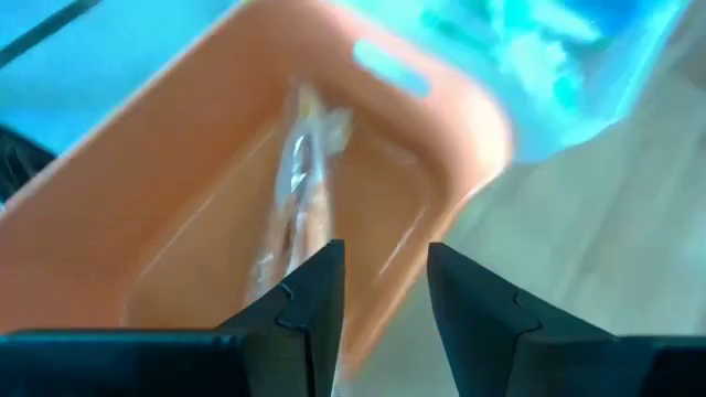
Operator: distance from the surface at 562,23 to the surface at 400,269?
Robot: 0.179 meters
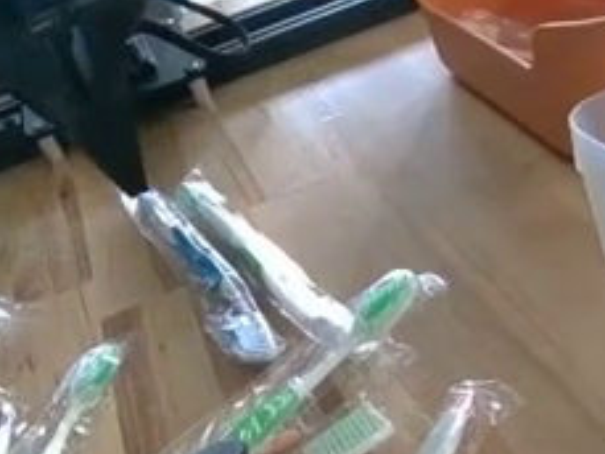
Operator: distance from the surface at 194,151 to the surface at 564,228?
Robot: 0.249 meters
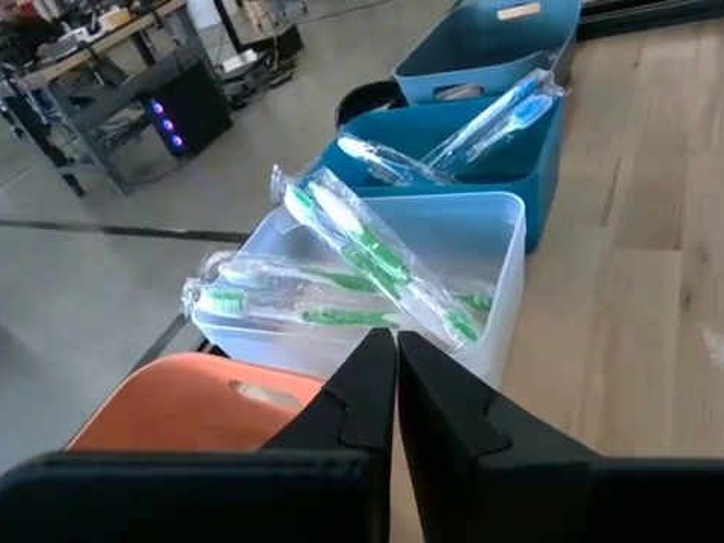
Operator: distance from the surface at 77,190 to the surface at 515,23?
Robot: 3.990 meters
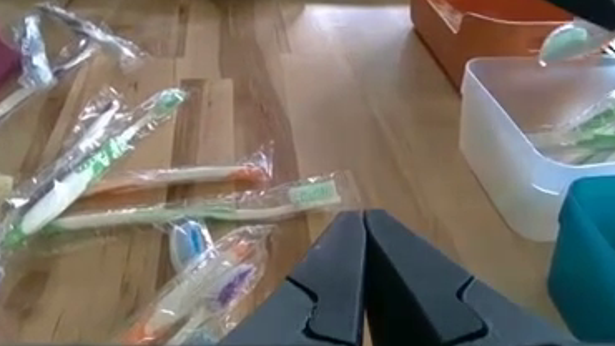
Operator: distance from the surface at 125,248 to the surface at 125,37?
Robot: 0.277 meters
